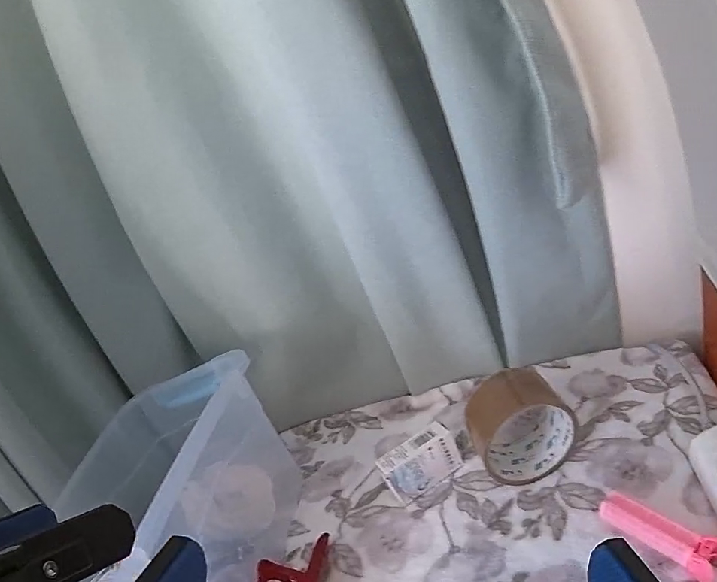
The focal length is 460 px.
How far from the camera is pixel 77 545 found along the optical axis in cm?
10.5

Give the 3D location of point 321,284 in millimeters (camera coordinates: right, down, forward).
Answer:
(-38, -7, 487)

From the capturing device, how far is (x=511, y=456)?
379 millimetres

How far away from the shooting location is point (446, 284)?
430 millimetres

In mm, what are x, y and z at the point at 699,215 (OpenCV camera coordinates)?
(280, -83, 312)

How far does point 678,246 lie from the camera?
1.251 ft

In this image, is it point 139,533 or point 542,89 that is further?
point 542,89

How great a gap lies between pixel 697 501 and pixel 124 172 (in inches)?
23.28

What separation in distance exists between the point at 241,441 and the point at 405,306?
0.202m

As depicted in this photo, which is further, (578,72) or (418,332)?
(418,332)

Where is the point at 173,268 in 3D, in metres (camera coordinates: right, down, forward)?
(-0.202, -0.032, 0.485)

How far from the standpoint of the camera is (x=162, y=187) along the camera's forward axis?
434 millimetres

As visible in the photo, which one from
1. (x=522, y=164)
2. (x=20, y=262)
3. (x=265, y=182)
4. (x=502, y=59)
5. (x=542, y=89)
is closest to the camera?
(x=542, y=89)

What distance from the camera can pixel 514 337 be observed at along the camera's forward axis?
0.454 metres

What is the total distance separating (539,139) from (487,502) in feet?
1.033

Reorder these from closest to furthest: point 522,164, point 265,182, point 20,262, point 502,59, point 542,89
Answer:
point 542,89
point 502,59
point 522,164
point 265,182
point 20,262

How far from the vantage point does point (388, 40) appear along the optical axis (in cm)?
34.5

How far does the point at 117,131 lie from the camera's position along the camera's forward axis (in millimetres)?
408

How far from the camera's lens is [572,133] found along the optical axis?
32.1cm

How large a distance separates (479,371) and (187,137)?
0.388 meters

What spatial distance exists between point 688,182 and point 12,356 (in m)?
0.766

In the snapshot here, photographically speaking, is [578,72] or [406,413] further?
[406,413]

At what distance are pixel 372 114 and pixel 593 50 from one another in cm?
20.8
